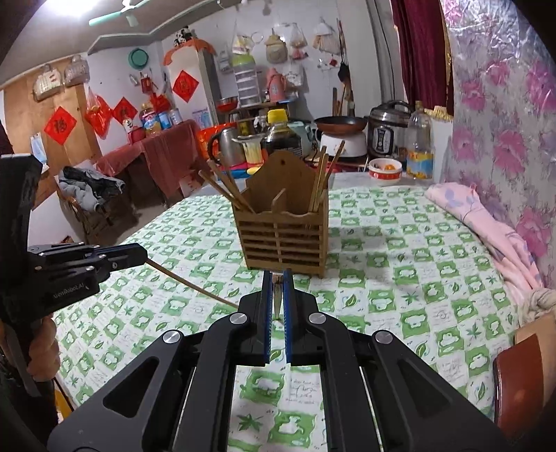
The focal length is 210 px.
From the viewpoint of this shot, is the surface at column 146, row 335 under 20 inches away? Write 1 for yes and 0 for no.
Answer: 1
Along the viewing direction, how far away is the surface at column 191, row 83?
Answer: ~198.5 centimetres.
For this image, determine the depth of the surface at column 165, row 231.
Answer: ~56.8 centimetres.
